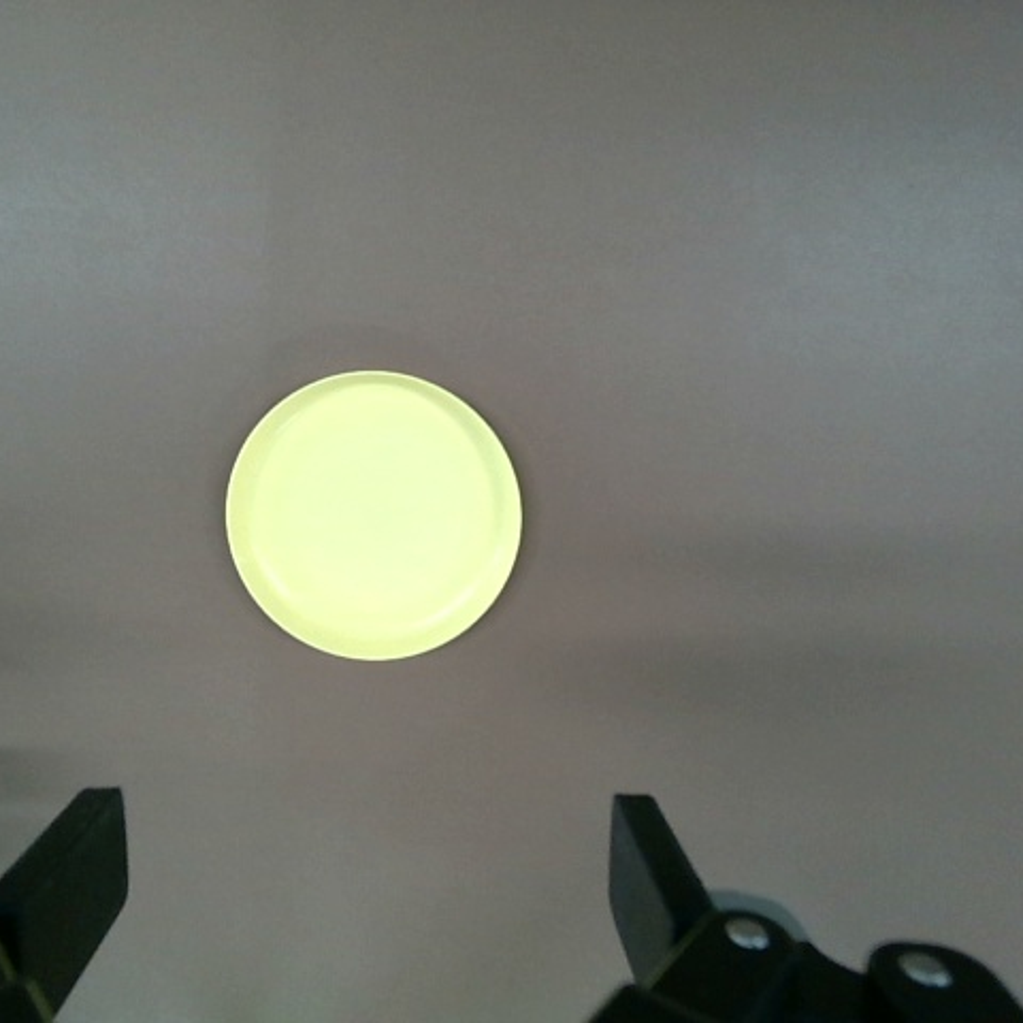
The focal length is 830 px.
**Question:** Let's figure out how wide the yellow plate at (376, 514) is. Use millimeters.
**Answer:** about 186 millimetres

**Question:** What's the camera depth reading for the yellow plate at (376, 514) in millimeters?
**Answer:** about 525 millimetres

